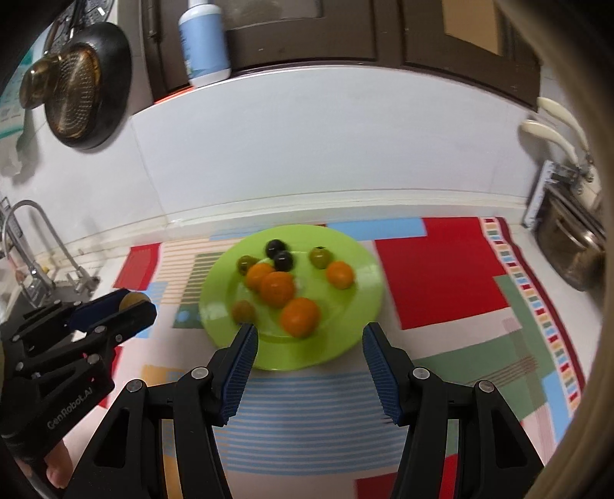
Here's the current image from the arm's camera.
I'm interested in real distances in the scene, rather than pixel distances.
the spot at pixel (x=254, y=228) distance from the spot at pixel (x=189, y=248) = 11.6 cm.
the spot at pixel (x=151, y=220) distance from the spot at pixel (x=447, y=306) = 48.3 cm.
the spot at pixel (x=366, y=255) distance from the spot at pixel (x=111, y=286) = 42.2 cm.
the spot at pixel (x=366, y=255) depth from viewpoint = 29.7 cm.
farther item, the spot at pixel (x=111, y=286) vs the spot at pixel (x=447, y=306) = The spot at pixel (x=111, y=286).
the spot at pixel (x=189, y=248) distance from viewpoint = 35.4 cm.
